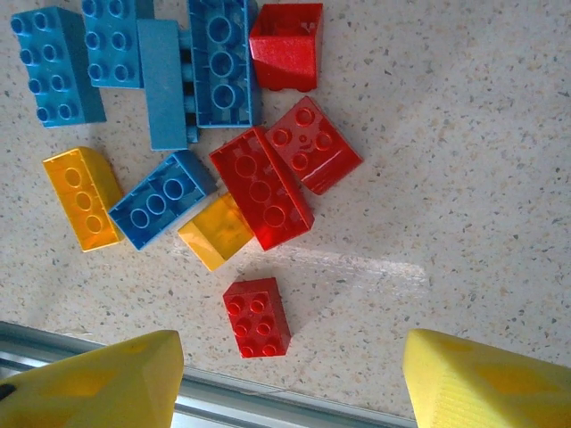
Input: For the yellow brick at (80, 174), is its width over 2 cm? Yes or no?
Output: yes
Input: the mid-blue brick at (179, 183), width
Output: Around 3.0 cm across.
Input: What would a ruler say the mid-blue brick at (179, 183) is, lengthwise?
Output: Roughly 6.6 cm at its longest.
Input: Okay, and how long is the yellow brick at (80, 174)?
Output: Probably 6.4 cm.
